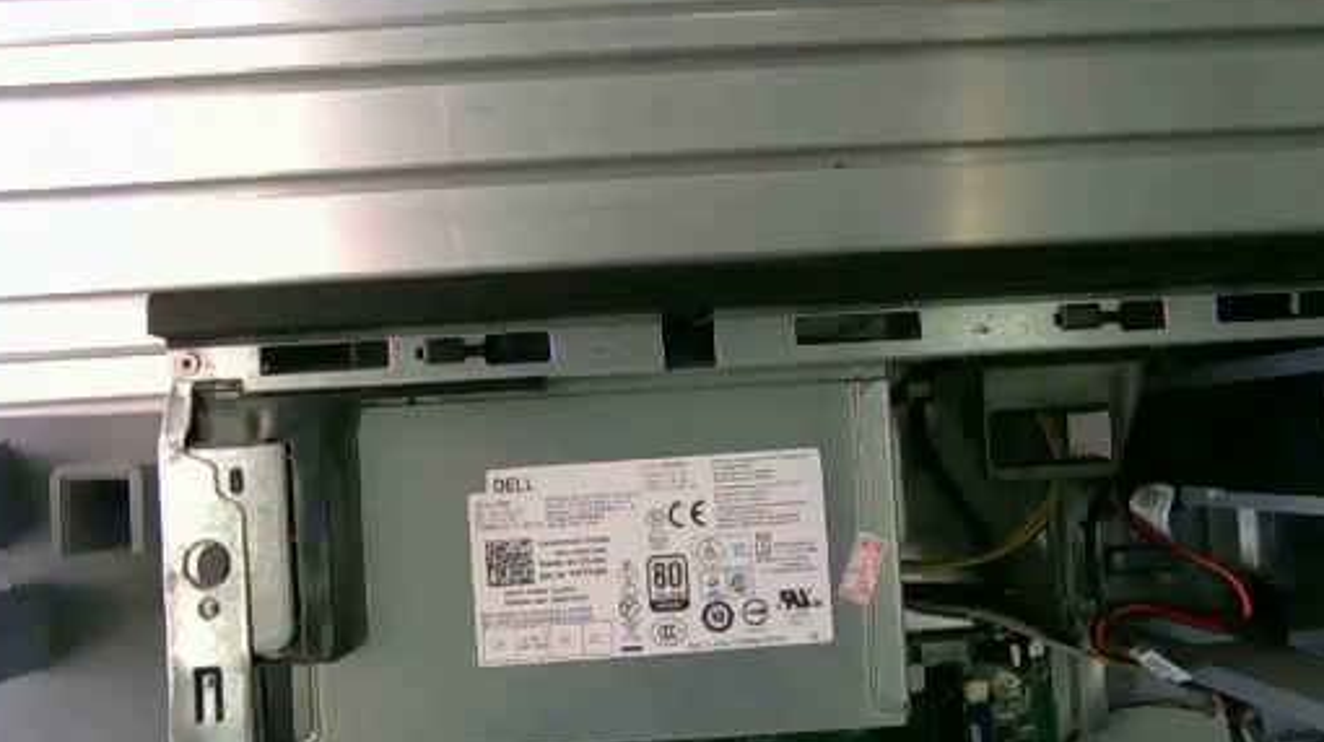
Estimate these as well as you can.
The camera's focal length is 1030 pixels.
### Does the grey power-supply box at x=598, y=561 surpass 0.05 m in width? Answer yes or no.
yes

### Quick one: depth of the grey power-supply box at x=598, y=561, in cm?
22.3

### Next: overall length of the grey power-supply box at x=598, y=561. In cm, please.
11.5

